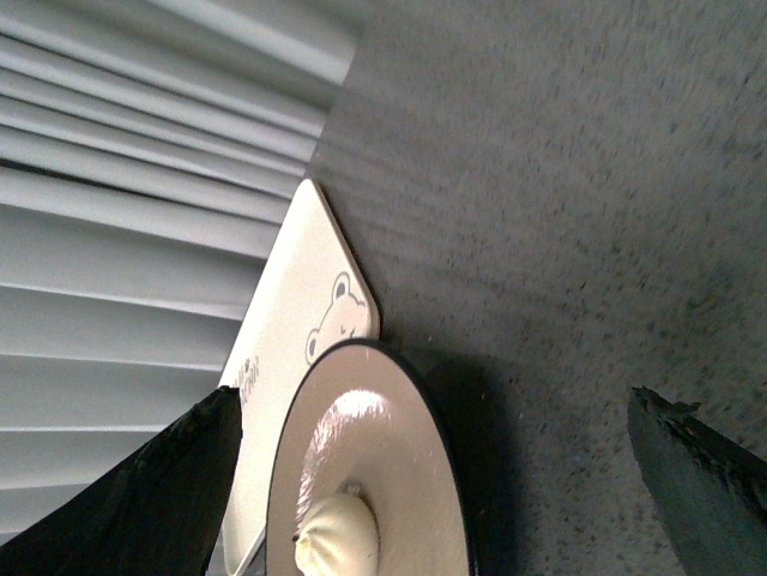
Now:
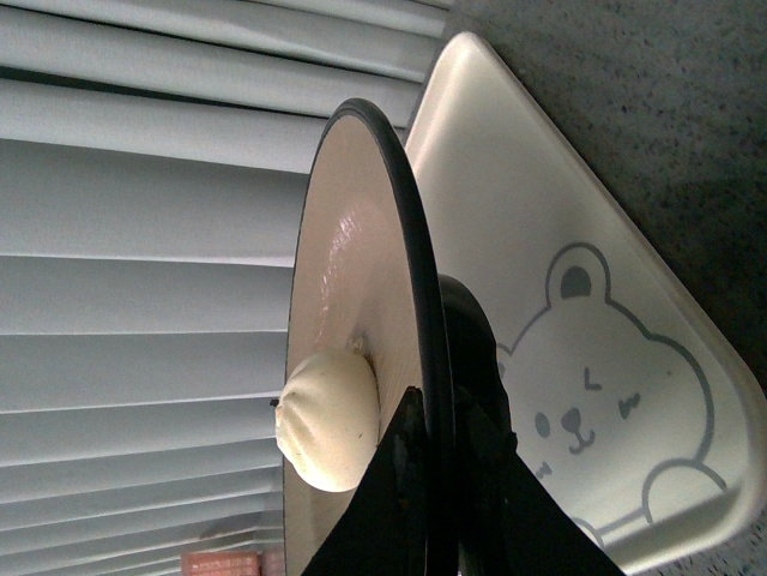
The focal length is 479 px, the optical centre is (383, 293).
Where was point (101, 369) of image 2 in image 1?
[22, 395]
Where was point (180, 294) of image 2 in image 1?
[109, 329]
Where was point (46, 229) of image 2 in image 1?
[30, 268]
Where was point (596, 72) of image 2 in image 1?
[351, 201]
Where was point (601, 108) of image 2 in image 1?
[352, 215]
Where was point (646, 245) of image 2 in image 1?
[357, 263]
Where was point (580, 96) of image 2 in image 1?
[347, 210]
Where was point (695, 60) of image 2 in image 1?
[373, 200]
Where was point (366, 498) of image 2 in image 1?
on the gripper
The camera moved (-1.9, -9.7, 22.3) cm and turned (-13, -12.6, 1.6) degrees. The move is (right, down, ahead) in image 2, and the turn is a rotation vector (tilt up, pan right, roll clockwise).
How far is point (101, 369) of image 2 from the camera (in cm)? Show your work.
Same point in image 1: (22, 395)
Lens distortion: small
Corrected for the turn = (22, 395) rotated by (13, 12.6, -1.6) degrees = (172, 286)
Shift in y = 286 - 369 = -83 px
Pixels from centre = 286 - 293 = -7 px
Depth = (focal length * move down - pixels from centre * move ahead) / shift = (479 * (-9.7) - (-7) * 22.3) / (-83) = (-4646.3 - (-156.1)) / (-83) = -4490.2 / (-83) = 54.1 cm
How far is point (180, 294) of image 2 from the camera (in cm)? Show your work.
Same point in image 1: (109, 329)
Lens distortion: small
Corrected for the turn = (109, 329) rotated by (13, 12.6, -1.6) degrees = (233, 227)
Shift in y = 227 - 294 = -67 px
Pixels from centre = 227 - 293 = -66 px
Depth = (focal length * move down - pixels from centre * move ahead) / shift = (479 * (-9.7) - (-66) * 22.3) / (-67) = (-4646.3 - (-1471.8)) / (-67) = -3174.5 / (-67) = 47.4 cm
